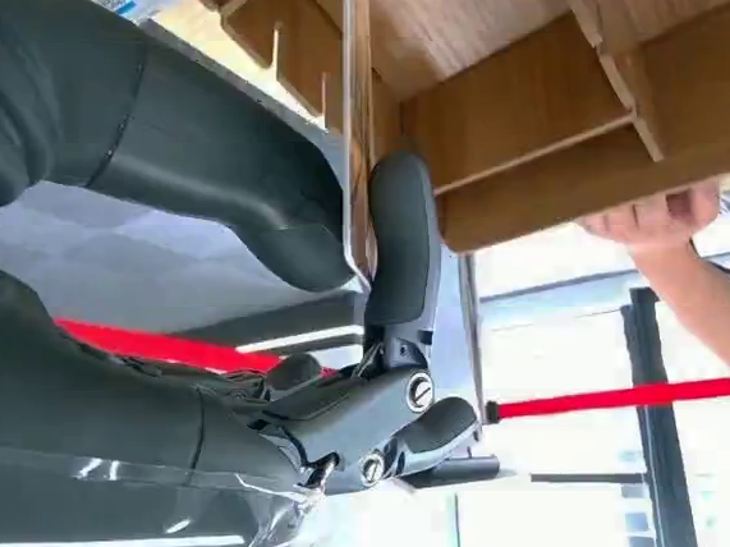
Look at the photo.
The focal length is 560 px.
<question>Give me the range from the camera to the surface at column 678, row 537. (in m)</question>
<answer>Looks like 2.717 metres.</answer>
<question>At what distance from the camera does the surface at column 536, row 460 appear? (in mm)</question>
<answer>Maybe 3334 millimetres.</answer>
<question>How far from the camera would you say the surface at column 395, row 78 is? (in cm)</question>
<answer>Depth: 24.3 centimetres.</answer>
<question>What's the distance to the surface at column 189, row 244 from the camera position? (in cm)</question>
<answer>Close to 266.1 centimetres.</answer>
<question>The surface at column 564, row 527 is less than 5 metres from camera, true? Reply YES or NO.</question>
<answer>YES</answer>
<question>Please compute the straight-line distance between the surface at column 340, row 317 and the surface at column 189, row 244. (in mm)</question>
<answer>That's roughly 1025 millimetres.</answer>
